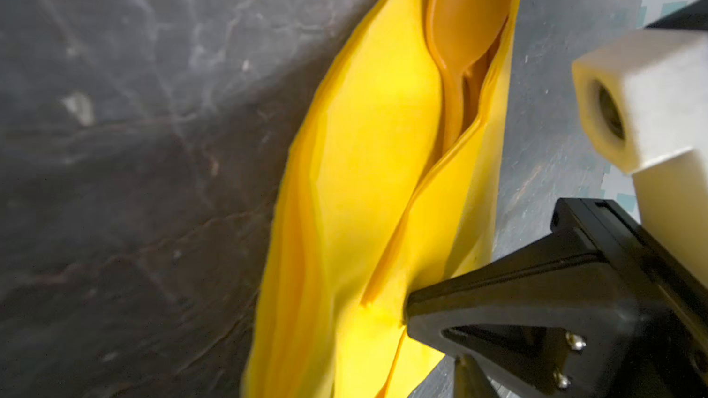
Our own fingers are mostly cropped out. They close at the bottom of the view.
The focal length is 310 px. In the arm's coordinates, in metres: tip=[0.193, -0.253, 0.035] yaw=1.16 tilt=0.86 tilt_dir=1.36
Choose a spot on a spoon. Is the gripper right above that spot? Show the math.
Spoon: pixel (466, 11)
Going straight down, the gripper lands at: (334, 338)
Gap right in the picture ≈ 0.060 m
Gap up in the picture ≈ 0.101 m
Picture right, in the arm's axes = (cos(yaw), sin(yaw)) = (cos(1.16), sin(1.16)) = (0.399, 0.917)
Picture up, in the arm's axes = (-sin(yaw), cos(yaw)) = (-0.917, 0.399)
Move = gap right × picture right + gap up × picture up = 0.060 × (0.399, 0.917) + 0.101 × (-0.917, 0.399) = (-0.069, 0.095) m
Target = tip + move = (0.193, -0.253) + (-0.069, 0.095) = (0.124, -0.158) m
Distance to move = √((-0.069)² + 0.095²) = 0.117 m
Lined up (within 0.02 m)? 0.117 ≥ 0.02, so no
